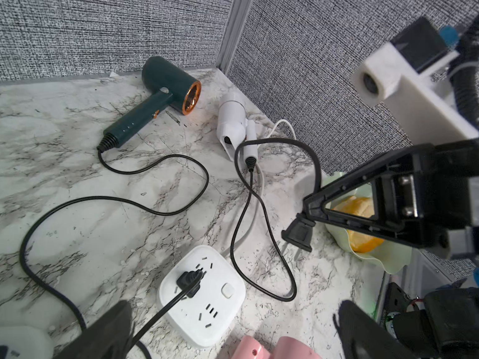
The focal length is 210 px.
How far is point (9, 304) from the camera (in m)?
0.212
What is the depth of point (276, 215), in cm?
42.3
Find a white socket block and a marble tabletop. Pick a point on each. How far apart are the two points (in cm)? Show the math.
White socket block: pixel (184, 320), depth ≈ 23.9 cm
Marble tabletop: pixel (21, 113), depth ≈ 32.4 cm
Offset in the image plane ≈ 36.9 cm
Depth offset = 32.4 − 23.9 = 8.5 cm
Distance = √(offset in the image plane² + depth offset²) = √(36.9² + 8.5²) = 37.9 cm
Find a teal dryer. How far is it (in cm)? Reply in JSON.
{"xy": [164, 84], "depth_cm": 42.5}
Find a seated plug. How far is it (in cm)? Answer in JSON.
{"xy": [188, 279], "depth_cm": 24.0}
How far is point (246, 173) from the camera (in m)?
0.452
